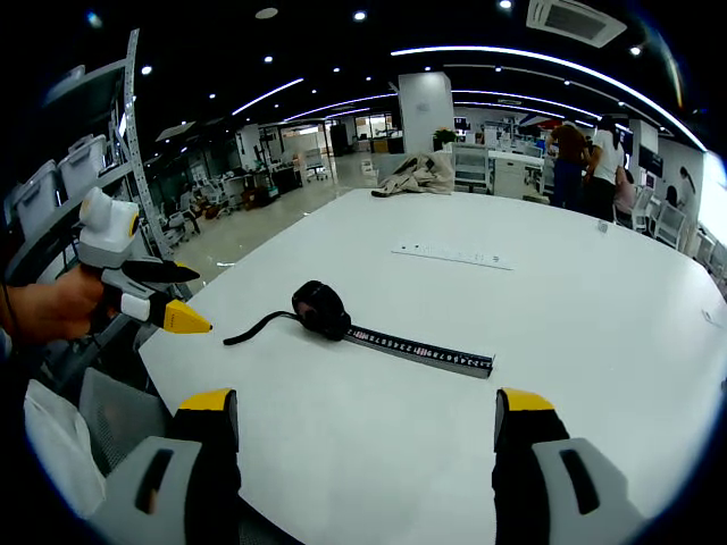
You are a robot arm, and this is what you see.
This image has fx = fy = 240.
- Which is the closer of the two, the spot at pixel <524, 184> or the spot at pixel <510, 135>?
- the spot at pixel <524, 184>
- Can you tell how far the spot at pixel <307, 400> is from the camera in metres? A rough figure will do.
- 0.3 m
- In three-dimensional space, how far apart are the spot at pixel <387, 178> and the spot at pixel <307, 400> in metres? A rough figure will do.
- 1.2 m
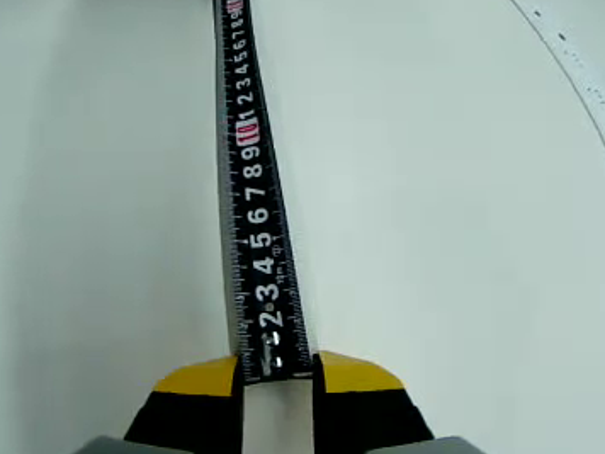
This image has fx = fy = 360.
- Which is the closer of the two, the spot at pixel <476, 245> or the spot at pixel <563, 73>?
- the spot at pixel <476, 245>
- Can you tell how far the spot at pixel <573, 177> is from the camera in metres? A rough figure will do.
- 0.2 m
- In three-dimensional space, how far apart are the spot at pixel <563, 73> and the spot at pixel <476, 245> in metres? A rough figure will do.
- 0.2 m
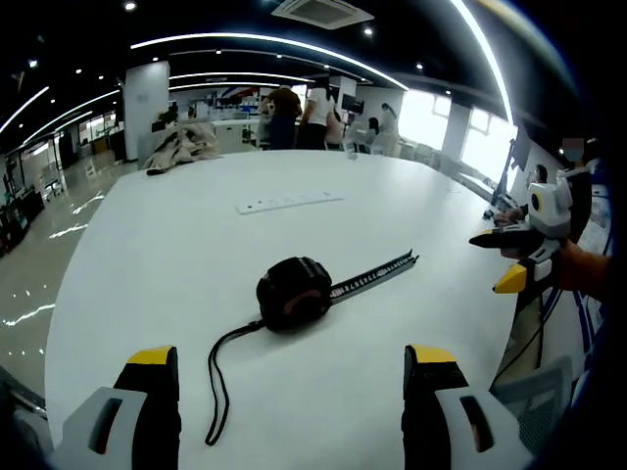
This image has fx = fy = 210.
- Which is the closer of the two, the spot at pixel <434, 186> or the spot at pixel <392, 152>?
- the spot at pixel <434, 186>
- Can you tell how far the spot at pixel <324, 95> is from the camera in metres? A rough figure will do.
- 2.2 m
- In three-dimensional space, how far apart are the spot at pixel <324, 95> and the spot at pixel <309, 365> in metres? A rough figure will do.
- 3.0 m
